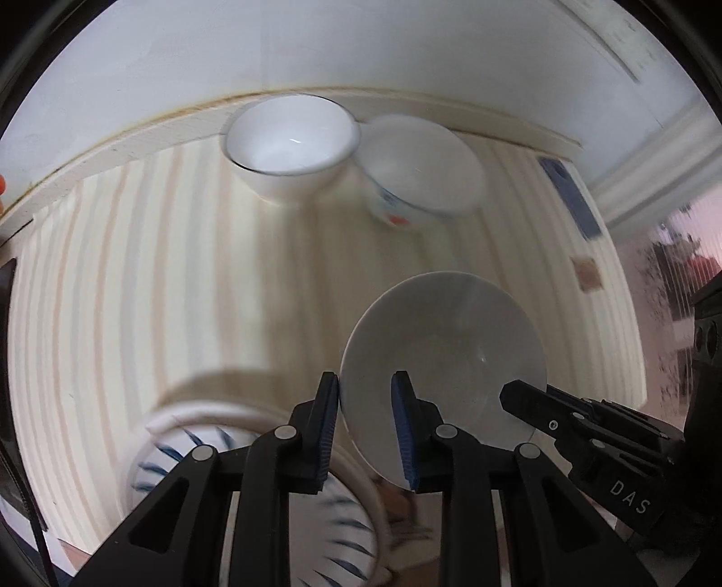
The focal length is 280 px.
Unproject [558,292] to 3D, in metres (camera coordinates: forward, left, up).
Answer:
(0.274, -0.237, 0.016)

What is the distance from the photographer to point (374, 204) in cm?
22.2

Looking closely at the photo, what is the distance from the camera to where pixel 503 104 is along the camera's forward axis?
27.9cm

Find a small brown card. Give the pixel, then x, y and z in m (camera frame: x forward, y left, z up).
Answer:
(587,273), at (0.299, -0.323, 0.047)

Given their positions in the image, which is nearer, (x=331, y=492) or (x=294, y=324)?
(x=331, y=492)

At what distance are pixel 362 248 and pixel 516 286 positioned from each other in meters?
0.168

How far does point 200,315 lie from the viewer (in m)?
0.195

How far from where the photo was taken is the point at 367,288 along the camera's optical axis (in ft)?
0.744

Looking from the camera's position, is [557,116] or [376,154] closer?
[376,154]

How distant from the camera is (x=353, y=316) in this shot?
218 millimetres

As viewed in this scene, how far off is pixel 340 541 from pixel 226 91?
423 mm

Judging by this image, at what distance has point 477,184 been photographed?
20.3 centimetres

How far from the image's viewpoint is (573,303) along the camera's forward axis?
10.88 inches

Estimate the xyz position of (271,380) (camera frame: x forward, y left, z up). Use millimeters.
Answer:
(194, 68, -56)

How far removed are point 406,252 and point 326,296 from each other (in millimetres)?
83

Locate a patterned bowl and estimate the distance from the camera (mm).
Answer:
(420, 167), 227 mm

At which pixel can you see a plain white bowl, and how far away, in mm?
(442, 352), 146 mm

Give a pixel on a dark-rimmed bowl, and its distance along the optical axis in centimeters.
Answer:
[291, 135], 23.7 centimeters

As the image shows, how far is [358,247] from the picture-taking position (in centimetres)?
23.5

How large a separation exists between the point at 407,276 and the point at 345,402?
0.480 feet

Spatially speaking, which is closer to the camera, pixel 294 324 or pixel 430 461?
pixel 430 461
